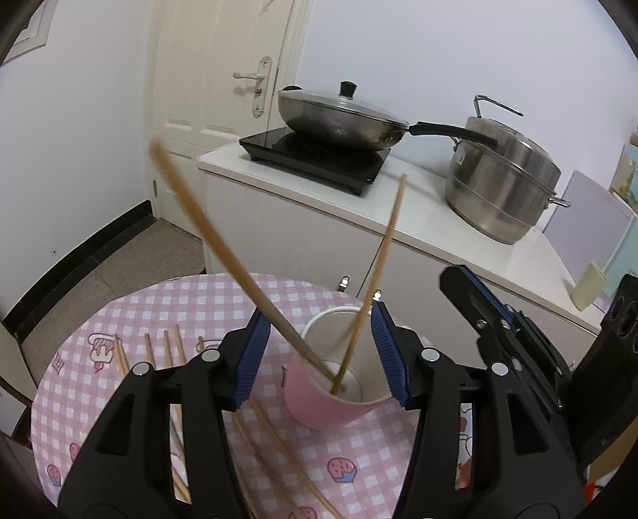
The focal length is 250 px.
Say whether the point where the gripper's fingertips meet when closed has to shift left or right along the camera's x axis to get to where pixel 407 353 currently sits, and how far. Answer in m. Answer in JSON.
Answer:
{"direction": "right", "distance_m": 0.030}

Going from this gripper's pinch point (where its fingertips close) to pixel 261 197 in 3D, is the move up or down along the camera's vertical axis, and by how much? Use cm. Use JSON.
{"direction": "up", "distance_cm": 12.5}

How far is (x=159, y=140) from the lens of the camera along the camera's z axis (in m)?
1.075

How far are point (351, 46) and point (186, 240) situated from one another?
1311 mm

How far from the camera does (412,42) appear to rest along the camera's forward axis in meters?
0.533

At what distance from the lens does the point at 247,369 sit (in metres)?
0.078

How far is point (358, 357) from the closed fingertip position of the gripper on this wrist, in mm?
119

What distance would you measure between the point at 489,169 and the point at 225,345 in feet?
1.753

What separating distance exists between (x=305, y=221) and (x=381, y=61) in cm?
60.8

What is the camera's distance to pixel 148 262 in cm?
112.2

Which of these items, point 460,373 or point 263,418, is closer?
point 460,373

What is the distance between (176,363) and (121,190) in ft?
4.818

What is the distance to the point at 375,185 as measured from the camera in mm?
507

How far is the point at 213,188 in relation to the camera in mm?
464

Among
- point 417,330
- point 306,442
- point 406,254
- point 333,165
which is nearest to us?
point 306,442

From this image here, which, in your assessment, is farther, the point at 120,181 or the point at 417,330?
the point at 120,181

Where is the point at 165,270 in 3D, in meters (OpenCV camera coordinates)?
(-0.823, 0.126, 1.117)

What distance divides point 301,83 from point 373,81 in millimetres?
252

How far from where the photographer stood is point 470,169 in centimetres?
44.2

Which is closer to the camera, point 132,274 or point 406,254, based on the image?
point 406,254

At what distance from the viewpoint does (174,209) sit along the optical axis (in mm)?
1320

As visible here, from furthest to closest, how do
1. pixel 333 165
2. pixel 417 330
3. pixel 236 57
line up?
pixel 236 57
pixel 417 330
pixel 333 165

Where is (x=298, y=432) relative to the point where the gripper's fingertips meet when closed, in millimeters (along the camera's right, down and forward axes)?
(-21, 140, 52)

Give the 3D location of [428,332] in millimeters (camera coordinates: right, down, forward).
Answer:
(224, 179, 459)

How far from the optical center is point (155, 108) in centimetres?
96.9

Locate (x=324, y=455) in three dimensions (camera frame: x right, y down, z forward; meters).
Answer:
(0.003, 0.193, 0.168)

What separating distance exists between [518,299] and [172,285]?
22.82 inches
